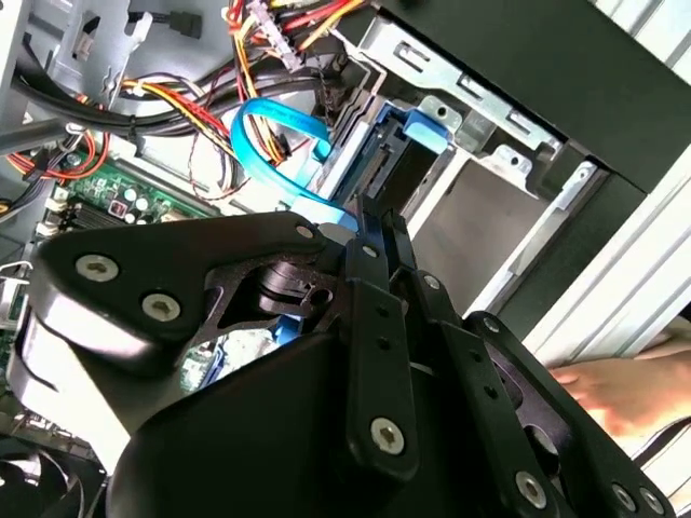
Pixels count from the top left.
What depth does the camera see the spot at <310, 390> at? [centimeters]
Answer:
7.6 centimeters
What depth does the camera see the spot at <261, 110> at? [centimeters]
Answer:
18.6 centimeters
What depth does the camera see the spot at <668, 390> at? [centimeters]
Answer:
39.0 centimeters
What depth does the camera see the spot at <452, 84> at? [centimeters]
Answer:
14.4 centimeters
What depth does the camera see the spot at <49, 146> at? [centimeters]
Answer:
26.4 centimeters
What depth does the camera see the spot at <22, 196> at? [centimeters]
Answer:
28.6 centimeters
